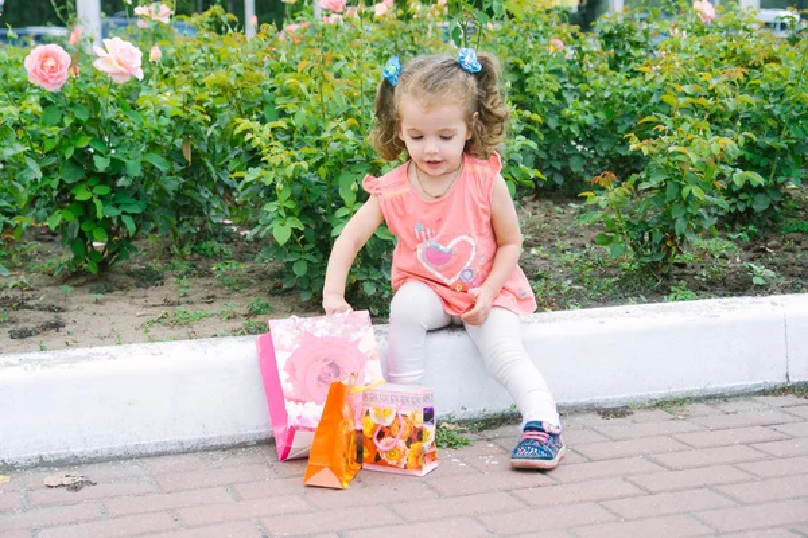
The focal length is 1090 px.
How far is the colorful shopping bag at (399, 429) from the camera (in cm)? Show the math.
Opposite edges: (399, 384), (399, 473)
Real size ≈ 26.5 cm
Size in the image = 473 − 384 = 89 px
Depth = focal length × real size / size in the image = 1090 × 26.5 / 89 = 324.6 cm
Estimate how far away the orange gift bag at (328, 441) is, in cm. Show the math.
Opposite edges: (352, 385), (325, 488)
Real size ≈ 30.7 cm
Size in the image = √((352 − 325)² + (488 − 385)²) = 106 px
Depth = focal length × real size / size in the image = 1090 × 30.7 / 106 = 315.7 cm
